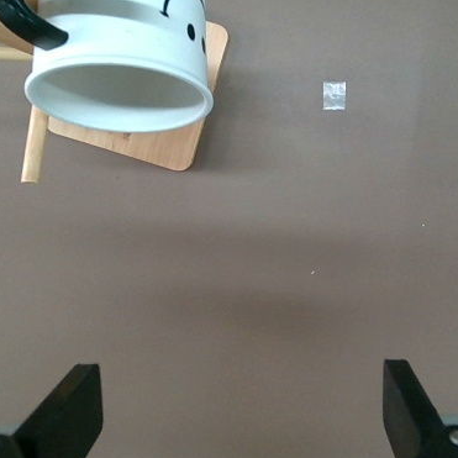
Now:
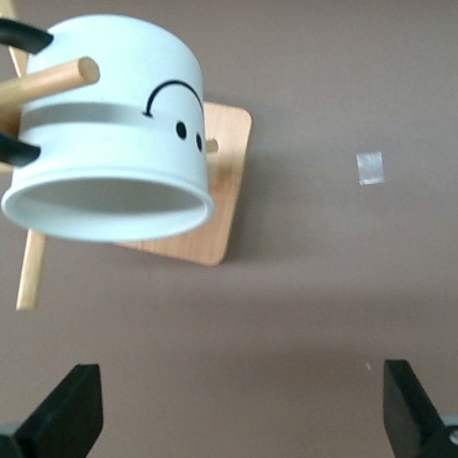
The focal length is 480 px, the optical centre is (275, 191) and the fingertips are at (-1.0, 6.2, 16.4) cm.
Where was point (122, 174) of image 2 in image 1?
[143, 65]
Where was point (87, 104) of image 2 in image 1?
out of view
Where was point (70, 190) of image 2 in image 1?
[89, 77]
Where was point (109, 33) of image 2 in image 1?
out of view
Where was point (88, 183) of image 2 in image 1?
[108, 70]
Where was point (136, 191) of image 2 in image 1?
[144, 85]
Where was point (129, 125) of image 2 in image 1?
[148, 21]
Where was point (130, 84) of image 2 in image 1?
out of view
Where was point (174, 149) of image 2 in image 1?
[186, 48]
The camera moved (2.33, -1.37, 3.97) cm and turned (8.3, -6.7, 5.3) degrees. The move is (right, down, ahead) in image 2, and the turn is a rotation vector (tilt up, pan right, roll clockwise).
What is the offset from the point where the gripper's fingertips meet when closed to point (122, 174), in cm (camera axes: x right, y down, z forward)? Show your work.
Same point in image 1: (143, 65)
Lens distortion: small
Without the rotation = (143, 65) rotated by (-8.3, 6.7, -5.3) degrees = (197, 149)
Disparity in x = 197 - 122 = 75 px
Pixels from centre = 197 - 275 = -78 px
Depth = (focal length × move right - pixels from centre × move ahead) / disparity = (480 × 2.33 - (-78) × 3.97) / 75 = (1118.4 - (-309.66)) / 75 = 1428.06 / 75 = 19.0 cm
Right of the camera = (x - centre x) × depth / focal length = (122 - 275) × 19.0 / 480 = -6.1 cm
Down from the camera = (y - centre y) × depth / focal length = (174 - 191) × 19.0 / 480 = -0.7 cm
From the fingertips = (right, down, depth) - fingertips = (-6.1, -0.7, 19.0) - (-1.0, 6.2, 16.4) = (-5.1, -6.9, 2.6) cm
Is that point where the fingertips would close? no
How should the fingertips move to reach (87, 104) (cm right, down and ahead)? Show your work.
Same point in image 1: out of view, so can't triangulate
Depth ≈ 19.8 cm
Right of the camera = (x - centre x) × depth / focal length = (87 - 275) × 19.8 / 480 = -7.8 cm
Down from the camera = (y - centre y) × depth / focal length = (104 - 191) × 19.8 / 480 = -3.6 cm
From the fingertips = (right, down, depth) - fingertips = (-7.8, -3.6, 19.8) - (-1.0, 6.2, 16.4) = (-6.8, -9.8, 3.4) cm
Is that point where the fingertips would close? no
